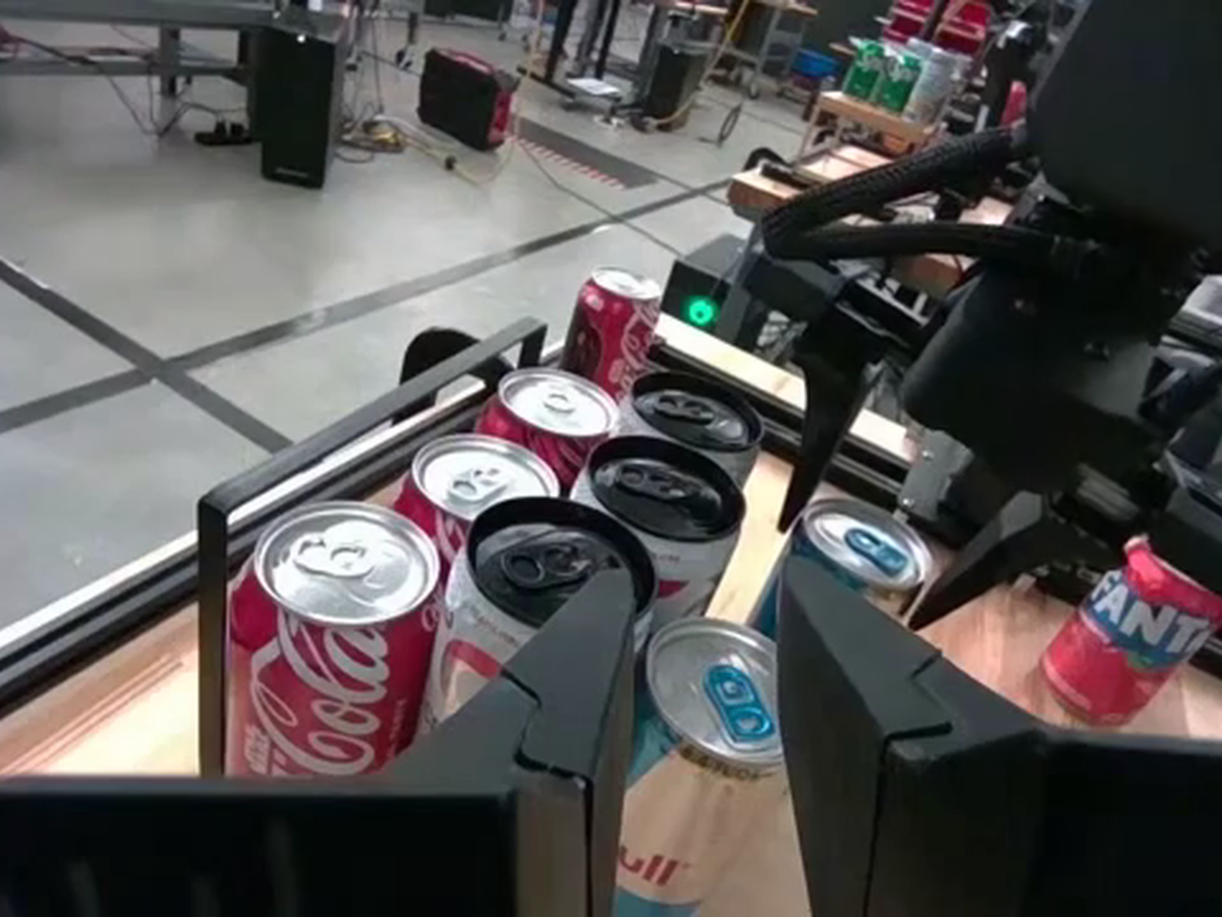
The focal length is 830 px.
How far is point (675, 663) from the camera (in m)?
0.233
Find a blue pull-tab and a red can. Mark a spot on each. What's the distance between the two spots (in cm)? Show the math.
Blue pull-tab: pixel (731, 691), depth ≈ 23.3 cm
Red can: pixel (1149, 615), depth ≈ 50.0 cm
Offset in the image plane ≈ 29.9 cm
Depth offset = 50.0 − 23.3 = 26.7 cm
Total distance = √(offset in the image plane² + depth offset²) = √(29.9² + 26.7²) = 40.1 cm
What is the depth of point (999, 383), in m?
0.211
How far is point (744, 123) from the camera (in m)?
5.620
